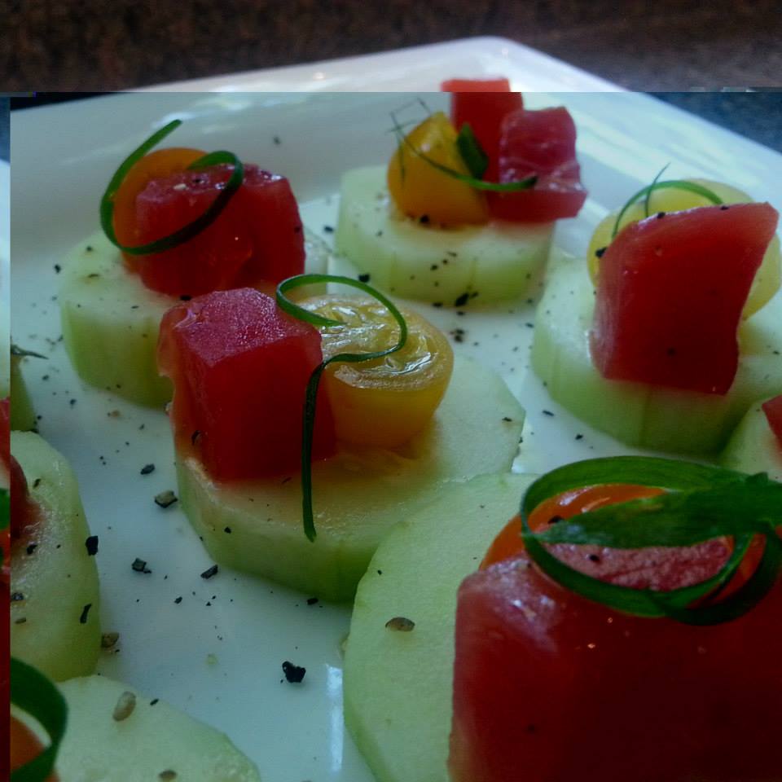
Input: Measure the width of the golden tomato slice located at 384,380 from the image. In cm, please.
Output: 1.8
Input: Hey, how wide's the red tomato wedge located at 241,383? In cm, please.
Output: 2.1
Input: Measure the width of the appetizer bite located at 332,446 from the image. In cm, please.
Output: 4.6
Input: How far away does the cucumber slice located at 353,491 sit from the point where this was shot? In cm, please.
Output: 17.9
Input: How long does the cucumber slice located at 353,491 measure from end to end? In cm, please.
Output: 4.5
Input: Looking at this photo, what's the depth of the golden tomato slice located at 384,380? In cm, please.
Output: 18.0
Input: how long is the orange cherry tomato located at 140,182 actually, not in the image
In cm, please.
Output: 1.7
